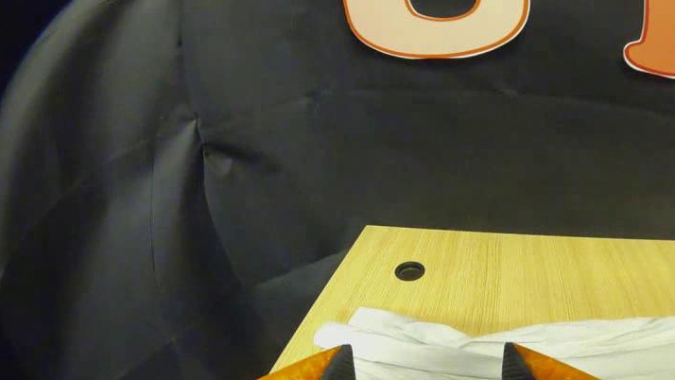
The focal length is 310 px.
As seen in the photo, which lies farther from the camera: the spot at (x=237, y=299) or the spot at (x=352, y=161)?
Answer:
The spot at (x=237, y=299), it's more distant.
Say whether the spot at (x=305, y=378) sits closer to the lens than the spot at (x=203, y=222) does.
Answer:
Yes.
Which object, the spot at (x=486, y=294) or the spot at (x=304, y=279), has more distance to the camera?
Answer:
That would be the spot at (x=304, y=279).
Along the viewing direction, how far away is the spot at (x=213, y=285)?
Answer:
About 56.1 cm.
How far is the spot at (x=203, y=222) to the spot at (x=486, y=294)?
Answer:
~52.7 cm
